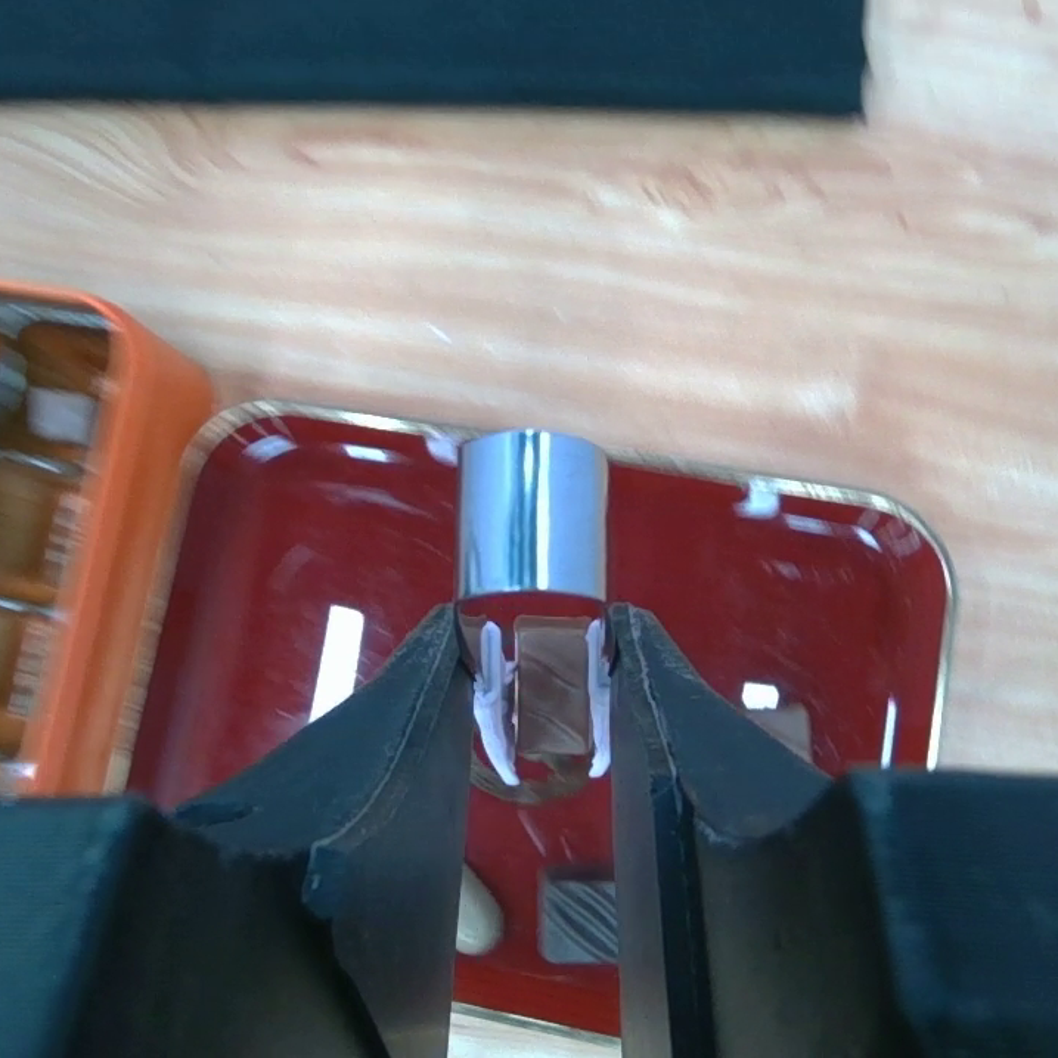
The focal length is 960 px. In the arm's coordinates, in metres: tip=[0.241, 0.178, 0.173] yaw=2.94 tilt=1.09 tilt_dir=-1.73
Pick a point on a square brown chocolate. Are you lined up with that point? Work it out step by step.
Square brown chocolate: at (554, 709)
Where the gripper would land, going straight down: (531, 632)
Error right in the image: about 0.004 m
Error up in the image: about -0.011 m
Image right, in the arm's axes = (cos(yaw), sin(yaw)) = (cos(2.94), sin(2.94)) = (-0.980, 0.200)
Image up, in the arm's axes = (-sin(yaw), cos(yaw)) = (-0.200, -0.980)
Move = error right * image right + error up * image up = 0.004 * (-0.980, 0.200) + (-0.011) * (-0.200, -0.980) = (-0.002, 0.012) m
Target = tip + move = (0.241, 0.178) + (-0.002, 0.012) = (0.239, 0.190) m
Length of the move = sqrt((-0.002)^2 + 0.012^2) = 0.012 m
Lined up (within 0.02 m)? 0.012 < 0.02, so yes
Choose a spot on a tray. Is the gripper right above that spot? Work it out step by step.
Tray: at (844, 595)
Where the gripper would land, going straight down: (531, 632)
Error right in the image: about 0.083 m
Error up in the image: about 0.025 m
Image right, in the arm's axes = (cos(yaw), sin(yaw)) = (cos(2.94), sin(2.94)) = (-0.980, 0.200)
Image up, in the arm's axes = (-sin(yaw), cos(yaw)) = (-0.200, -0.980)
Move = error right * image right + error up * image up = 0.083 * (-0.980, 0.200) + 0.025 * (-0.200, -0.980) = (-0.086, -0.008) m
Target = tip + move = (0.241, 0.178) + (-0.086, -0.008) = (0.155, 0.170) m
Length of the move = sqrt((-0.086)^2 + (-0.008)^2) = 0.086 m
Lined up (within 0.02 m)? 0.086 >= 0.02, so no
